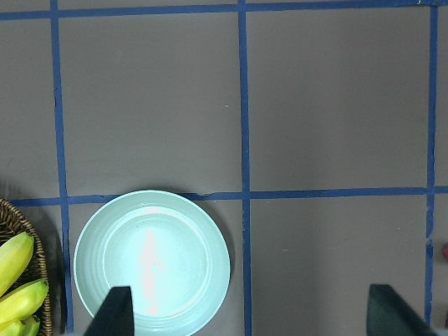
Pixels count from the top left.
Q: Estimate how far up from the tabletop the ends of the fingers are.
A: 35.3 centimeters
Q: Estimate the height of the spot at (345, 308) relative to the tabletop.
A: 0.0 centimeters
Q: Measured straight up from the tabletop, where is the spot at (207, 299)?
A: 1.5 centimeters
